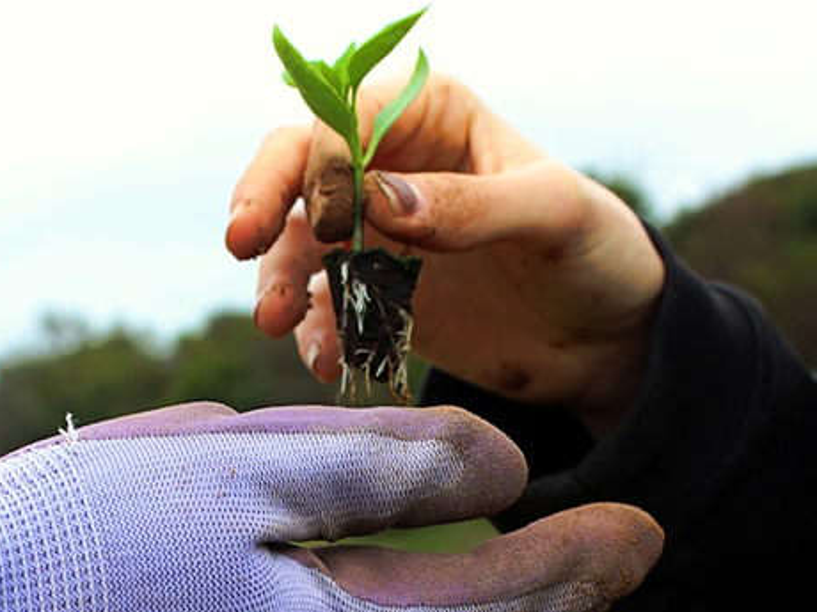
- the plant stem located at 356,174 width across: 0.3 cm.
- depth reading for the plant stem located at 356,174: 39.2 cm.
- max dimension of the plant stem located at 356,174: 4.7 cm.
